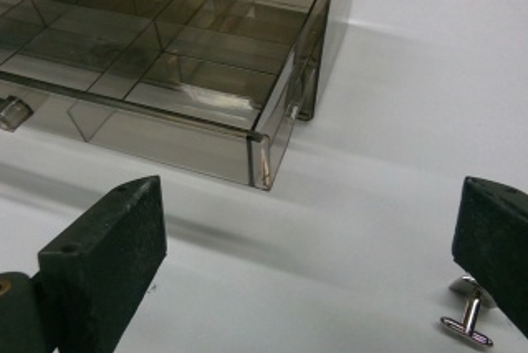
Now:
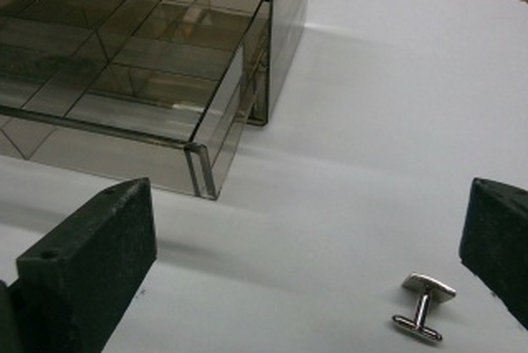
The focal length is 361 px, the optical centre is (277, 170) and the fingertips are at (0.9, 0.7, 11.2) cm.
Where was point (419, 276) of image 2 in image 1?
[471, 279]
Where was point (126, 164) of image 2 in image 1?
[182, 151]
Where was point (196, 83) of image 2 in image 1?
[246, 76]
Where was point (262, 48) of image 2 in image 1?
[312, 43]
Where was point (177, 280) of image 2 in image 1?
[226, 268]
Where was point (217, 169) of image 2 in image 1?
[271, 161]
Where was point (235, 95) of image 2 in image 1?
[285, 89]
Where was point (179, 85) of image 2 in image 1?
[231, 77]
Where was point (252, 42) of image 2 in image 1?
[303, 37]
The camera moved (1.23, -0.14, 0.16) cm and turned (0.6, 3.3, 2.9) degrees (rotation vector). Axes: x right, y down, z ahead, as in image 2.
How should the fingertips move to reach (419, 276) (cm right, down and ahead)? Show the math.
In image 1: (471, 279)
Lens distortion: small
Corrected for the turn = (471, 279) rotated by (-0.6, -3.3, -2.9) degrees = (451, 271)
Disparity in x = 451 - 419 = 32 px
Pixels from centre = 451 - 277 = 174 px
Depth = (focal length * move right - pixels from centre * move ahead) / disparity = (361 * 1.23 - 174 * 0.16) / 32 = (444.03 - 27.84) / 32 = 416.19 / 32 = 13.0 cm
Right of the camera = (x - centre x) * depth / focal length = (419 - 277) * 13.0 / 361 = 5.1 cm
Down from the camera = (y - centre y) * depth / focal length = (276 - 170) * 13.0 / 361 = 3.8 cm
Offset = (right, down, depth) - fingertips = (5.1, 3.8, 13.0) - (0.9, 0.7, 11.2) = (4.2, 3.1, 1.8) cm
Is that point where the fingertips would close? no
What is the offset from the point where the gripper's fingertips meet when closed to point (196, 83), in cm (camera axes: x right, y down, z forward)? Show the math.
In image 1: (246, 76)
Lens distortion: small
Corrected for the turn = (246, 76) rotated by (-0.6, -3.3, -2.9) degrees = (220, 82)
Disparity in x = 220 - 196 = 24 px
Pixels from centre = 220 - 277 = -57 px
Depth = (focal length * move right - pixels from centre * move ahead) / disparity = (361 * 1.23 - (-57) * 0.16) / 24 = (444.03 - (-9.12)) / 24 = 453.15 / 24 = 18.9 cm
Right of the camera = (x - centre x) * depth / focal length = (196 - 277) * 18.9 / 361 = -4.2 cm
Down from the camera = (y - centre y) * depth / focal length = (83 - 170) * 18.9 / 361 = -4.6 cm
Offset = (right, down, depth) - fingertips = (-4.2, -4.6, 18.9) - (0.9, 0.7, 11.2) = (-5.1, -5.3, 7.7) cm
Is that point where the fingertips would close? no
